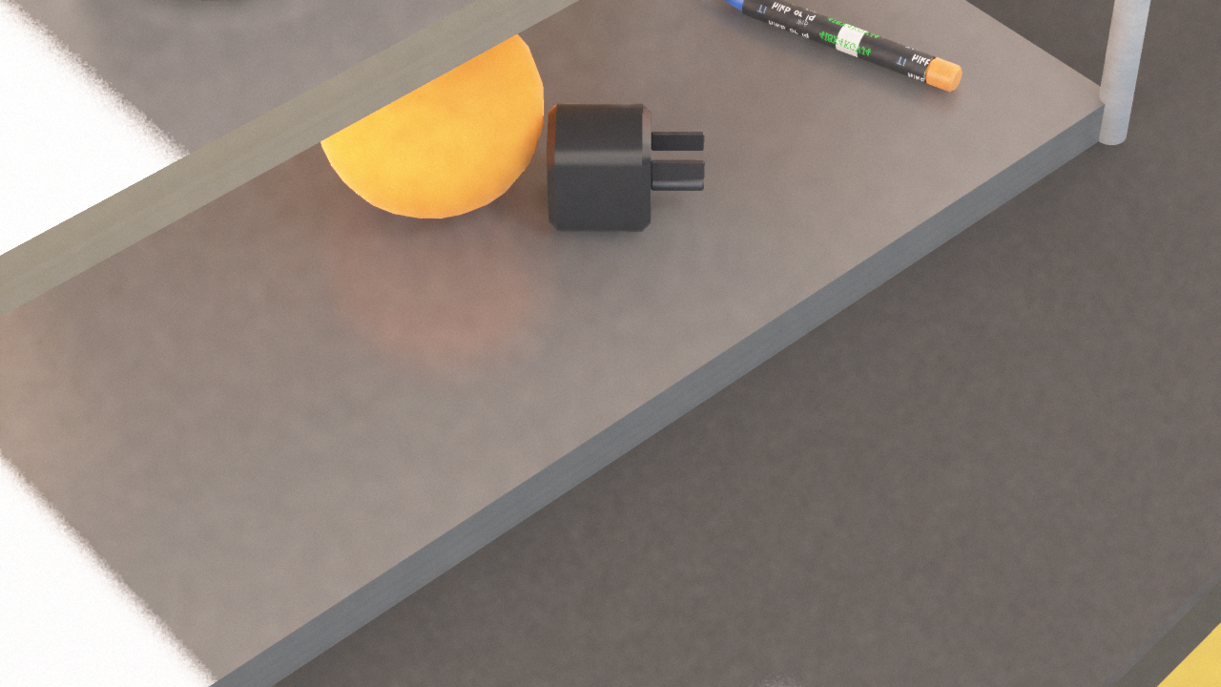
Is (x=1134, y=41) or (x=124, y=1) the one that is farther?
(x=1134, y=41)

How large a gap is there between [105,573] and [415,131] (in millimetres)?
154

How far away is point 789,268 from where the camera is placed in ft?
2.502

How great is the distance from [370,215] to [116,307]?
82mm

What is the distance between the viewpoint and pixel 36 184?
1.767 feet

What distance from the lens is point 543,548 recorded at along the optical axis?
0.709 meters

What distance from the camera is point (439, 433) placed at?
2.355ft

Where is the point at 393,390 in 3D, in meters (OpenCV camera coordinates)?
(-0.062, 0.013, 0.730)

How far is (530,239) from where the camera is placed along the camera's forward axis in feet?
2.535

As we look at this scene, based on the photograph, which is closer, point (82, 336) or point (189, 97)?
point (189, 97)

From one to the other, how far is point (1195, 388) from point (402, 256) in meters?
0.237

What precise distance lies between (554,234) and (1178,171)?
20.2cm

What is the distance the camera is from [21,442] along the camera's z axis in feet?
2.353

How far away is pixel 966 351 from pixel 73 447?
260 millimetres

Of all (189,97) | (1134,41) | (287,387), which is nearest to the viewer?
(189,97)

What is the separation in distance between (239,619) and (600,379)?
0.418 feet

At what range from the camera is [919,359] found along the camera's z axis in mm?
758

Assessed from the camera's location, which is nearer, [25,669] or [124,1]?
[124,1]

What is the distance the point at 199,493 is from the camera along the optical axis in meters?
0.703

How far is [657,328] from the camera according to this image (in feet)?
2.447

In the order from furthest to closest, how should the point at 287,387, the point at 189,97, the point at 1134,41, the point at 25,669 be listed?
1. the point at 1134,41
2. the point at 287,387
3. the point at 25,669
4. the point at 189,97

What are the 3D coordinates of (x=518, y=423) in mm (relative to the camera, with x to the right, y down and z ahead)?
(-26, 22, 720)

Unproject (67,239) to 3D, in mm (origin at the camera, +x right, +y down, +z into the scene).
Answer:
(-113, -22, 534)
